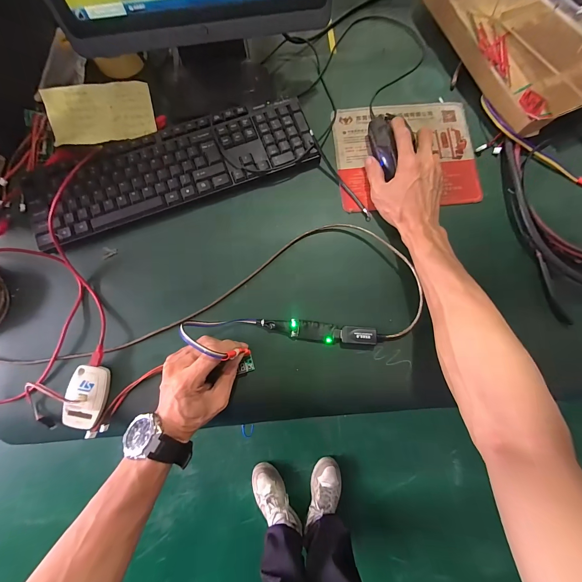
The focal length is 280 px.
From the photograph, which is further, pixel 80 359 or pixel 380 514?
pixel 380 514

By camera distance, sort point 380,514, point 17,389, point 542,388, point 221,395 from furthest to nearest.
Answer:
1. point 380,514
2. point 17,389
3. point 221,395
4. point 542,388

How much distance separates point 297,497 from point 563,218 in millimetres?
1133

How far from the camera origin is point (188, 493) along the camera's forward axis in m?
1.04

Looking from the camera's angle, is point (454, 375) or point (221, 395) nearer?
point (454, 375)

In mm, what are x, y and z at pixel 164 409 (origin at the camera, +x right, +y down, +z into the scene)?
(-148, 138, 320)

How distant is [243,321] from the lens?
1.240 ft

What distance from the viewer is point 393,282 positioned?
1.304 feet

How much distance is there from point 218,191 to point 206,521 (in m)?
1.21

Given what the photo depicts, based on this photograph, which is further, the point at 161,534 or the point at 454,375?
the point at 161,534

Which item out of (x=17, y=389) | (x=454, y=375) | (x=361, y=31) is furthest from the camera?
(x=361, y=31)

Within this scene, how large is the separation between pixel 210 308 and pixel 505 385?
1.140 feet

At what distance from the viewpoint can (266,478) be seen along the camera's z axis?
984 mm

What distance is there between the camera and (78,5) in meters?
0.33

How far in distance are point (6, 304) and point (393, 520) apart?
1.43 metres

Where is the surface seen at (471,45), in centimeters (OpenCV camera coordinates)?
(28.4, -38.5, 43.2)

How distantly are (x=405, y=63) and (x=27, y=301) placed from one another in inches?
27.80

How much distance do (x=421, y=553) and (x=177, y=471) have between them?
979 mm

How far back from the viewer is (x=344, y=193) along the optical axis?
0.42 meters

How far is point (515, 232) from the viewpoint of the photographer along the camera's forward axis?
412 mm

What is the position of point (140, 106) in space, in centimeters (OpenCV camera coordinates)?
(-23.6, -28.8, 42.9)

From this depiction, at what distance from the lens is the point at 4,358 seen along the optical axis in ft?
1.25

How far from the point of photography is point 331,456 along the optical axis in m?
1.06
